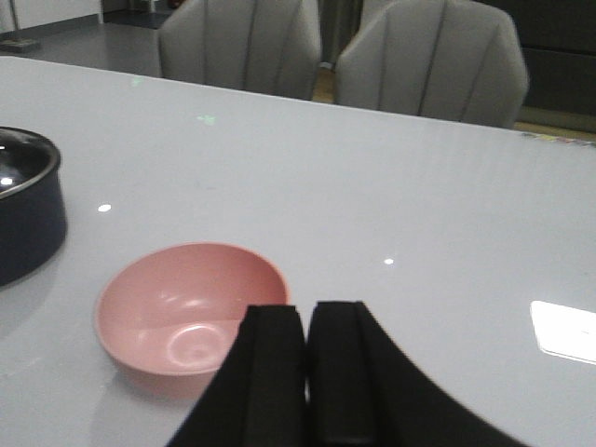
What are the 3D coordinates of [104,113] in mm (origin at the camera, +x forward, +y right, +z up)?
(771, -318, 166)

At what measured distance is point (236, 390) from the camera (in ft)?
0.276

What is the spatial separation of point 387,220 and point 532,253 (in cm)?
15.8

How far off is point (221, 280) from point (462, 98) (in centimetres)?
100.2

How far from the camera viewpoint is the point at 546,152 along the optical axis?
2.439ft

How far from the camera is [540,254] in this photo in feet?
1.656

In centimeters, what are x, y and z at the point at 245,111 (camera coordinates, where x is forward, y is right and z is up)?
(82.2, -9.0, 18.2)

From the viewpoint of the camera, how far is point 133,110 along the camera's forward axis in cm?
78.7

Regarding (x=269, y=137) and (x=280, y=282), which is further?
(x=269, y=137)

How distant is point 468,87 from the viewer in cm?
117.0

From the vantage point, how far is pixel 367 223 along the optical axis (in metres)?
0.534

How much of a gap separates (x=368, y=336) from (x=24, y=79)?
3.243 ft

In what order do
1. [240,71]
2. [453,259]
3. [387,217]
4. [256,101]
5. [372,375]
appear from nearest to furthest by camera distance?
[372,375] → [453,259] → [387,217] → [256,101] → [240,71]

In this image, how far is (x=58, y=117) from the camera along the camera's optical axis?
739mm

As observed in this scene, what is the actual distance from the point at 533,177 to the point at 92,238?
587 millimetres

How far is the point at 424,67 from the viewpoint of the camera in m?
1.218

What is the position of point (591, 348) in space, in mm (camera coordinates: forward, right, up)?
(394, 253, -116)

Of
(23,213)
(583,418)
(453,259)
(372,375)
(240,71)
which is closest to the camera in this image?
(372,375)

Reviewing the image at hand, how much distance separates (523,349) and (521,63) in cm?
89.3

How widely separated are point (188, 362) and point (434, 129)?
0.615 metres

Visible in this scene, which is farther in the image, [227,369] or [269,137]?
[269,137]

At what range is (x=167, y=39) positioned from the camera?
1275mm
